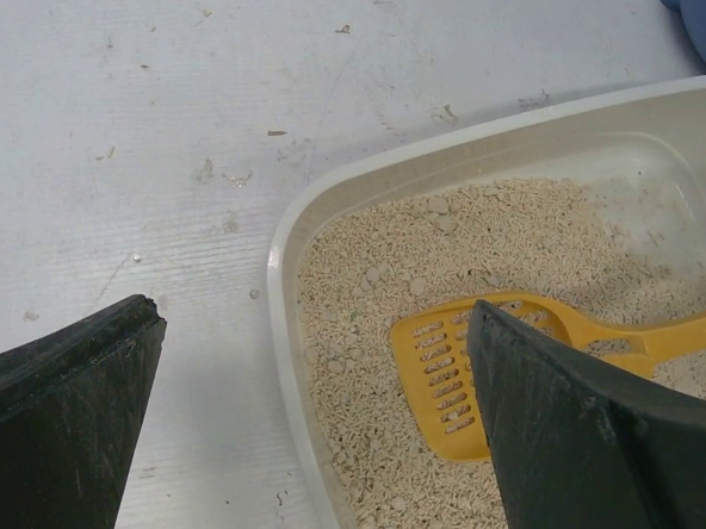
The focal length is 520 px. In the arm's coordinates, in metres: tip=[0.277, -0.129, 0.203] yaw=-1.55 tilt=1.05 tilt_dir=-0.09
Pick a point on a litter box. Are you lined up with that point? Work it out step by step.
Litter box: at (693, 138)
Going straight down, the gripper lands at: (279, 317)
Offset right in the picture: about 0.294 m
Offset up in the picture: about 0.128 m
Picture right, in the arm's axes = (cos(yaw), sin(yaw)) = (cos(-1.55), sin(-1.55)) = (0.021, -1.000)
Picture up, in the arm's axes = (-sin(yaw), cos(yaw)) = (1.000, 0.021)
Move = offset right * picture right + offset up * picture up = 0.294 * (0.021, -1.000) + 0.128 * (1.000, 0.021) = (0.134, -0.291) m
New position = tip + move = (0.277, -0.129) + (0.134, -0.291) = (0.411, -0.420) m
Distance to move = sqrt(0.134^2 + (-0.291)^2) = 0.320 m
Lined up (within 0.02 m)? 0.320 >= 0.02, so no
